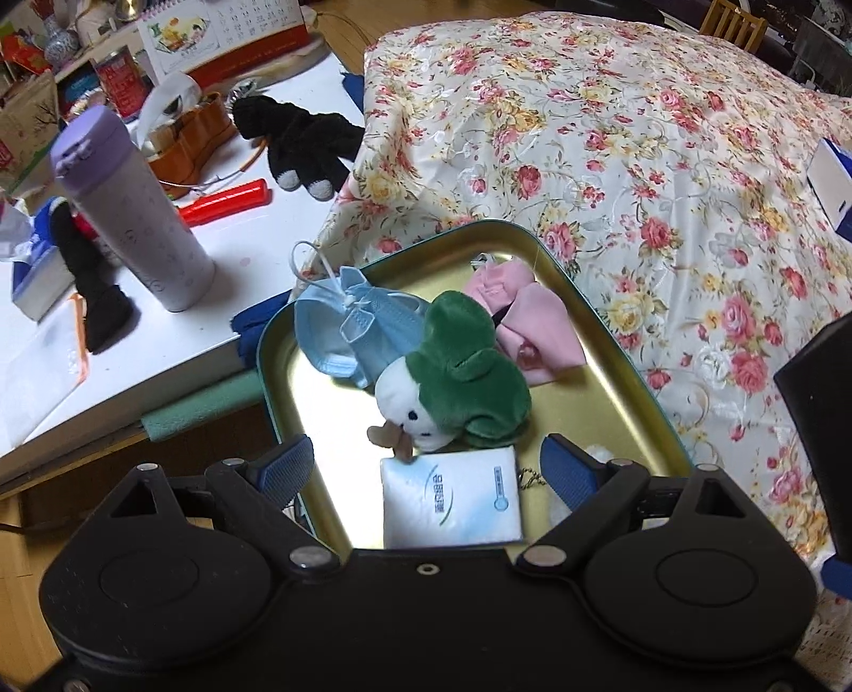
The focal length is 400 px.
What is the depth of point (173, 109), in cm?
31.2
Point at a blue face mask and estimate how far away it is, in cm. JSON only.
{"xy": [353, 328], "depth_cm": 21.0}
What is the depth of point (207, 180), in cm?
36.7
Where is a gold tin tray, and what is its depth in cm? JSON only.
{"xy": [601, 402], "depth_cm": 23.2}
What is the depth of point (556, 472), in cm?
12.1
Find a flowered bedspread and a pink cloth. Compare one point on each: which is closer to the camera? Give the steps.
Flowered bedspread: at (652, 152), depth: about 23.8 cm
Pink cloth: at (537, 335), depth: about 21.5 cm
Depths: 21.5 < 23.8
Answer: pink cloth
